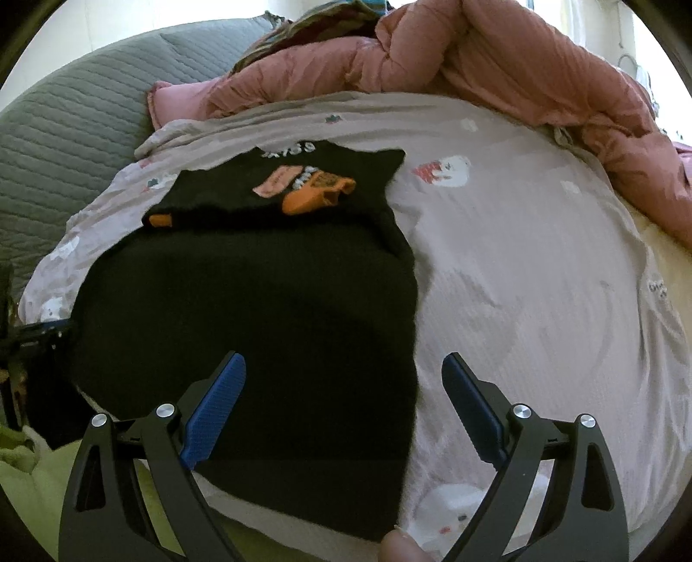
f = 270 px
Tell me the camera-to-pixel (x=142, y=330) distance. The camera sees pixel (x=142, y=330) at a depth of 19.0 cm.
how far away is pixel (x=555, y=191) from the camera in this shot In camera coordinates, pixel (x=555, y=191) has a depth of 26.9 cm.
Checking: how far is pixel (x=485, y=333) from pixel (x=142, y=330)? Measured in 3D, the distance from pixel (x=485, y=333) to pixel (x=142, y=330) is 28.2 cm.
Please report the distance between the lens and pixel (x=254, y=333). Pixel (x=254, y=333) is at a depth of 16.9 cm.
